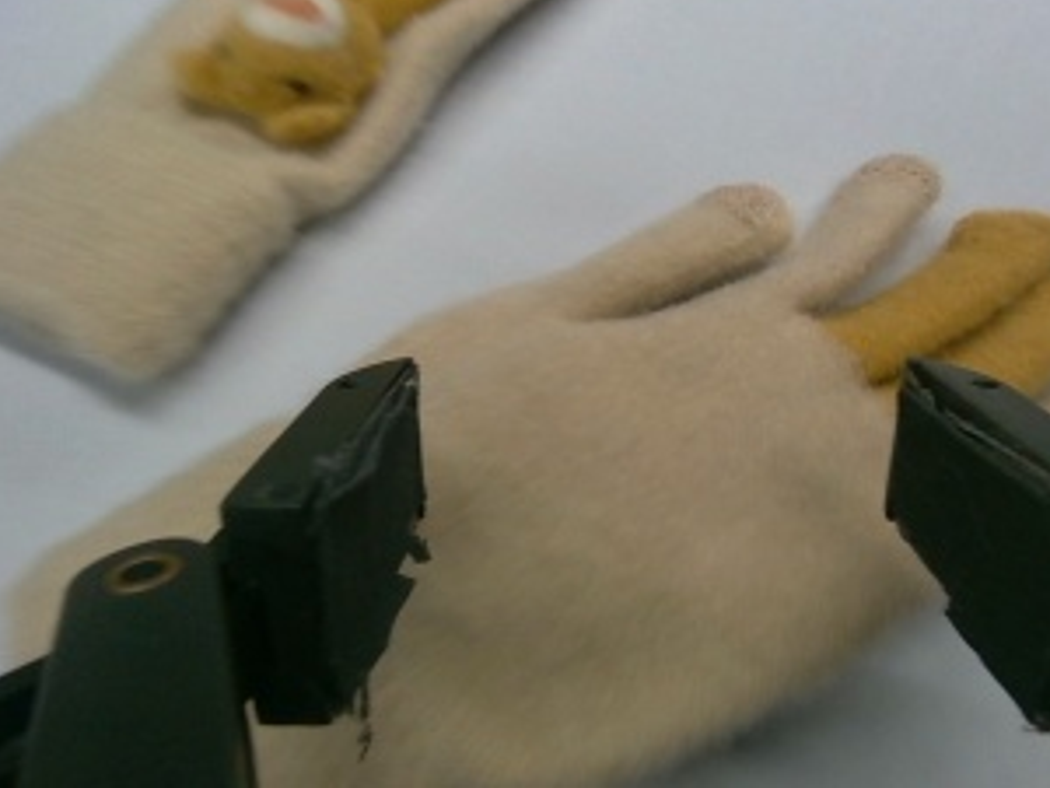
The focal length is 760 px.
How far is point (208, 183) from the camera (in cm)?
16.0
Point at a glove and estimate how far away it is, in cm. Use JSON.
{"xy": [673, 569], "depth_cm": 12.6}
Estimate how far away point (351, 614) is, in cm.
7.2
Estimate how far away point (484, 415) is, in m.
0.126
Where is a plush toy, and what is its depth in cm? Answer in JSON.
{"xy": [288, 68], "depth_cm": 16.8}
